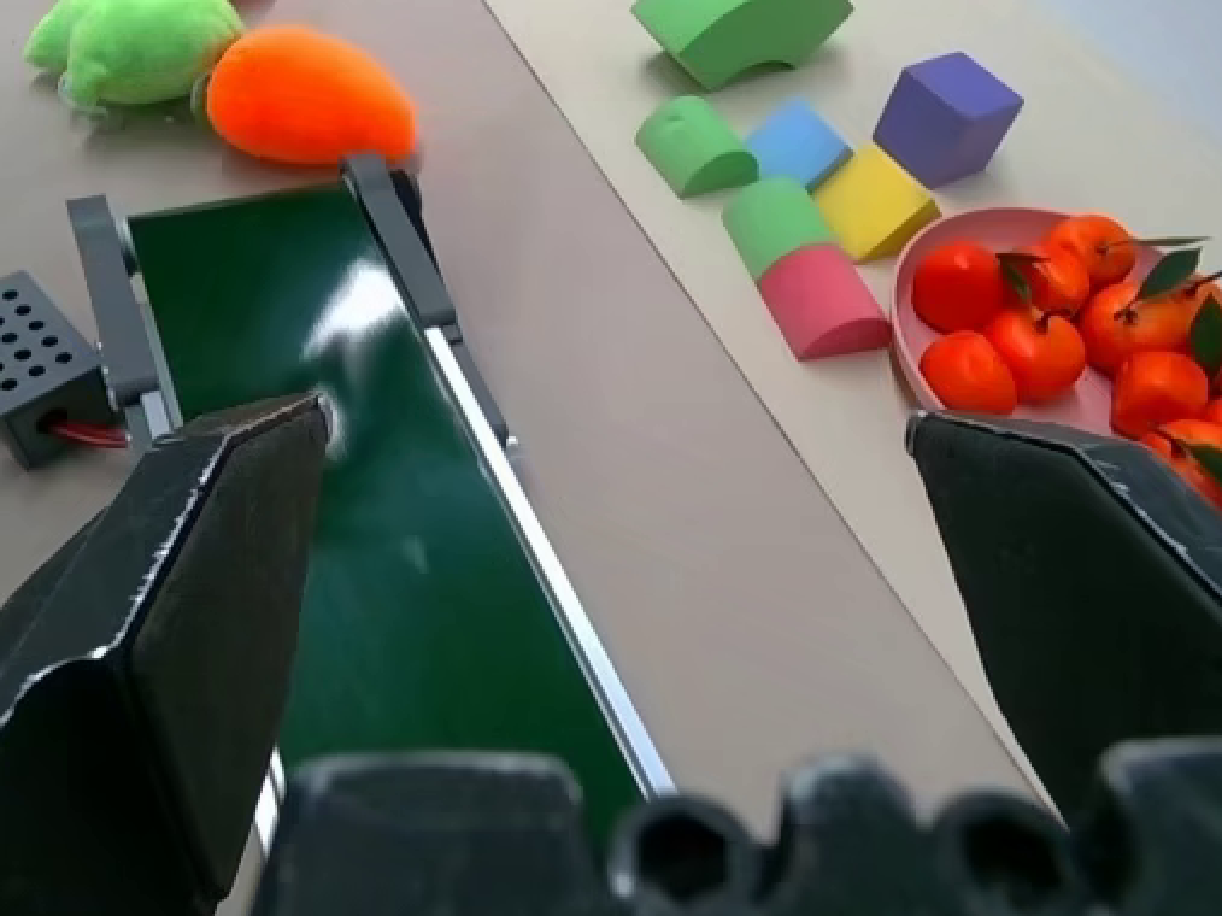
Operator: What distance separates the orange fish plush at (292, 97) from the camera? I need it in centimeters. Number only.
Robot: 43
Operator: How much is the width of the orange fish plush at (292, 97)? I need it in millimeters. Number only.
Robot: 63
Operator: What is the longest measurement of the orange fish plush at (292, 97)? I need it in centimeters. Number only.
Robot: 9
